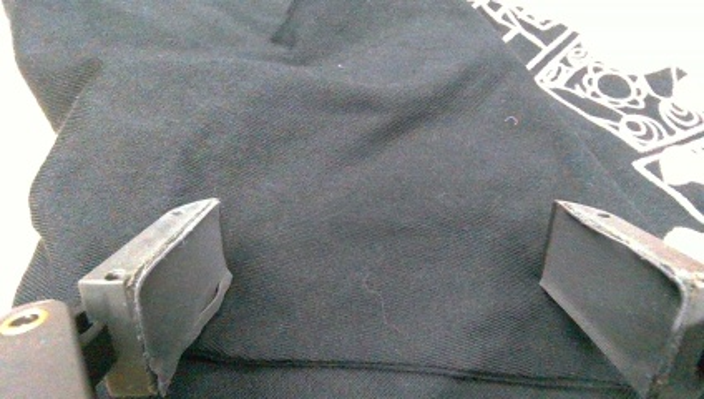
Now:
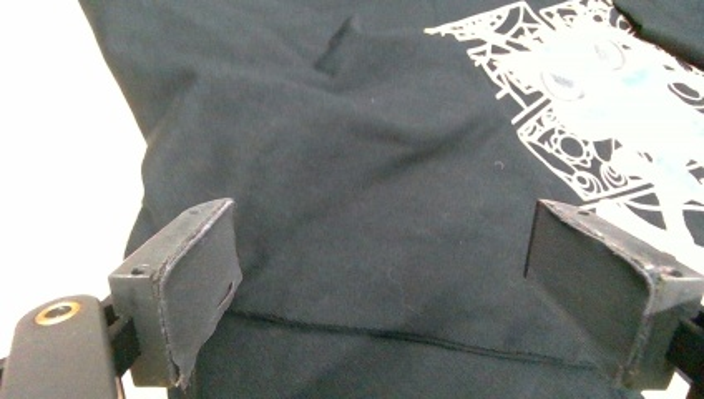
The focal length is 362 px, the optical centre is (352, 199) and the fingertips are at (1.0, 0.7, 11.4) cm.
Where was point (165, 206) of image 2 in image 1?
[58, 230]
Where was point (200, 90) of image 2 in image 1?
[105, 83]
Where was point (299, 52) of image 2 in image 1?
[253, 27]
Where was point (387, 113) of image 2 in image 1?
[355, 76]
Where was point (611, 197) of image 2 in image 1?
[681, 142]
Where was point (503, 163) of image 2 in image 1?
[518, 118]
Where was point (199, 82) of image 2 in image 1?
[104, 74]
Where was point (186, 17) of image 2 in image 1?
[116, 7]
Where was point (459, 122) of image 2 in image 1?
[450, 73]
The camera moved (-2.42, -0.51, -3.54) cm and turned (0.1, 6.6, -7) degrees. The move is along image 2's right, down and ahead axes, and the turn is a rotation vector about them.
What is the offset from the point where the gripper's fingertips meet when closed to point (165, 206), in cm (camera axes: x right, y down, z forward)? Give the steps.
Match in image 1: (58, 230)
Lens distortion: small
Without the rotation = (58, 230) rotated by (-0.1, -6.6, 7) degrees = (-21, 191)
Parallax in x = -21 - 165 = -186 px
Pixels from centre = -21 - 352 = -373 px
Depth = (focal length · move right - pixels from centre · move ahead) / parallax = (362 · (-2.42) - (-373) · (-3.54)) / (-186) = (-876.04 - 1320.42) / (-186) = -2196.46 / (-186) = 11.8 cm
Right of the camera = (x - centre x) · depth / focal length = (165 - 352) · 11.8 / 362 = -6.1 cm
Down from the camera = (y - centre y) · depth / focal length = (206 - 199) · 11.8 / 362 = 0.2 cm
From the fingertips = (right, down, depth) - fingertips = (-6.1, 0.2, 11.8) - (1.0, 0.7, 11.4) = (-7.1, -0.5, 0.4) cm
Between the fingers? no
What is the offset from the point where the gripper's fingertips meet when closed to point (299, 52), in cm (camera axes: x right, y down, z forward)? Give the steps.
Match in image 1: (253, 27)
Lens distortion: small
Without the rotation = (253, 27) rotated by (-0.1, -6.6, 7) degrees = (230, 8)
Parallax in x = 230 - 299 = -69 px
Pixels from centre = 230 - 352 = -122 px
Depth = (focal length · move right - pixels from centre · move ahead) / parallax = (362 · (-2.42) - (-122) · (-3.54)) / (-69) = (-876.04 - 431.88) / (-69) = -1307.92 / (-69) = 19.0 cm
Right of the camera = (x - centre x) · depth / focal length = (299 - 352) · 19.0 / 362 = -2.8 cm
Down from the camera = (y - centre y) · depth / focal length = (52 - 199) · 19.0 / 362 = -7.7 cm
From the fingertips = (right, down, depth) - fingertips = (-2.8, -7.7, 19.0) - (1.0, 0.7, 11.4) = (-3.8, -8.4, 7.6) cm
Between the fingers? no
